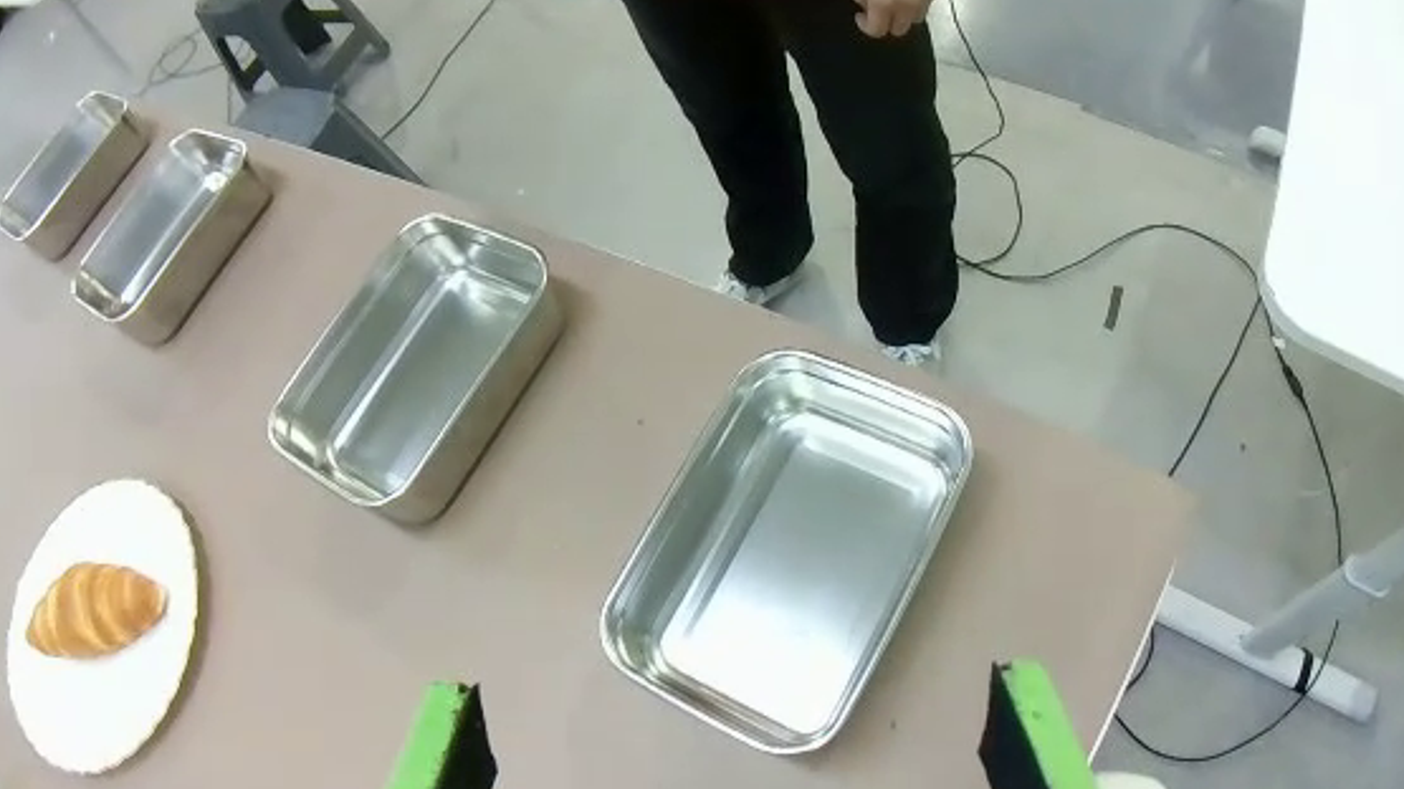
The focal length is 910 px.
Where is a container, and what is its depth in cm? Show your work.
Pixel: (752, 610)
Edge pixels: (675, 483), (905, 606)
Size in the image = sqrt((905 - 675)**2 + (606 - 483)**2) = 261 px
Physical size ~ 13.0 cm
Depth = focal length * physical size / size in the image = 910 * 13.0 / 261 = 45.3 cm
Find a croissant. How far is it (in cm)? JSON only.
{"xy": [99, 605], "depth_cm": 52.6}
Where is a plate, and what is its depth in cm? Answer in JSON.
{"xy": [89, 711], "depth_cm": 52.9}
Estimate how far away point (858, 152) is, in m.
1.048
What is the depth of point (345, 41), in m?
2.172
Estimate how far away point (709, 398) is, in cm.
52.4
